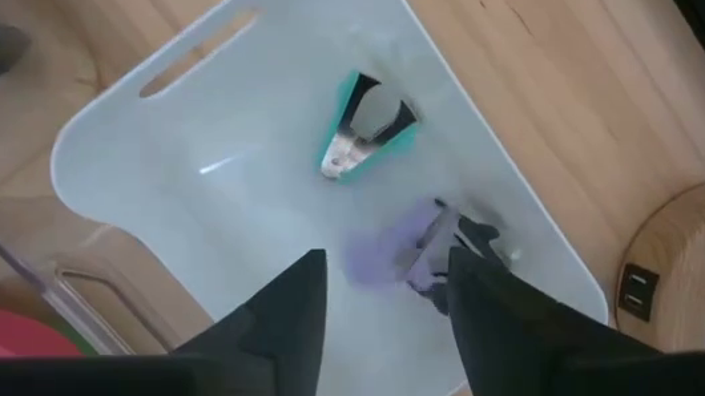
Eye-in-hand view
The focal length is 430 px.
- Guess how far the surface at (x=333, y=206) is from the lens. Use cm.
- 23.9 centimeters
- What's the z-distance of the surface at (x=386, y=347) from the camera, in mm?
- 253 millimeters
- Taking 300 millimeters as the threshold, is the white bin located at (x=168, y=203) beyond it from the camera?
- no
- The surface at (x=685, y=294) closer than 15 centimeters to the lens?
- no
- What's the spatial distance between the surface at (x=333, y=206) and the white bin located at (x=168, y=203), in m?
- 0.084 meters
